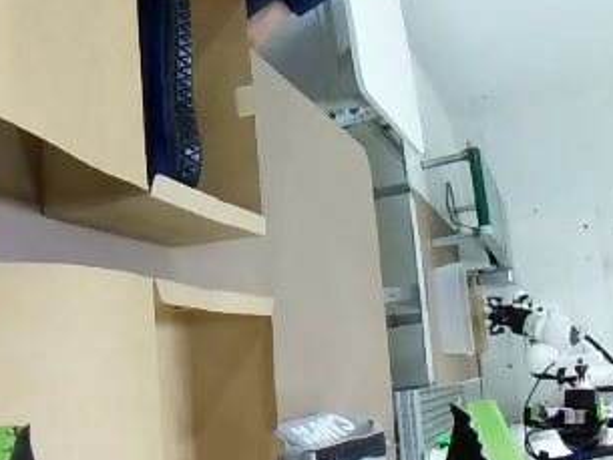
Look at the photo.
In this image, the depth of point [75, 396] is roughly 34.5 centimeters.
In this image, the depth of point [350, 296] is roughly 105.9 centimeters.
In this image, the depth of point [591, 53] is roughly 321.7 centimeters.
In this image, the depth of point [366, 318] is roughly 111.2 centimeters.
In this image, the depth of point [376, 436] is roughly 80.7 centimeters.
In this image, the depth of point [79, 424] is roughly 34.3 centimeters.
